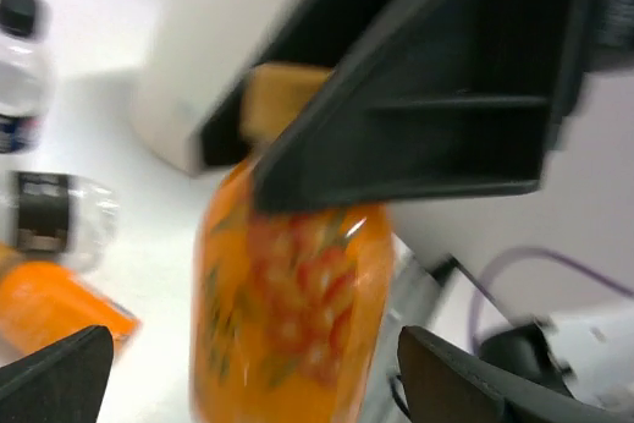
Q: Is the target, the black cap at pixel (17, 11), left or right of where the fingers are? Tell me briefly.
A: Should be left.
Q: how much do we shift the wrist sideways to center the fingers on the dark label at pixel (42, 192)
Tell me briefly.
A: Probably 16.1 cm left.
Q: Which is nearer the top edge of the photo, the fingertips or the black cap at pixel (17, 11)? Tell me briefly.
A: The black cap at pixel (17, 11) is nearer the top of the photo than the fingertips.
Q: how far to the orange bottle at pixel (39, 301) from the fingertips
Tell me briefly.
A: 21.4 cm.
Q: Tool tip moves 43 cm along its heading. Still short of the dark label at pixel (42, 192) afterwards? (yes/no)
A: no
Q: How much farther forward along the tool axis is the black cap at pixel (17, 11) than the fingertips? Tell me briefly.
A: The black cap at pixel (17, 11): 23.1 cm.
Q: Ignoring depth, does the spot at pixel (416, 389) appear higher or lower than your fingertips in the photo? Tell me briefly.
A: In the photo, the spot at pixel (416, 389) appears lower than the fingertips.
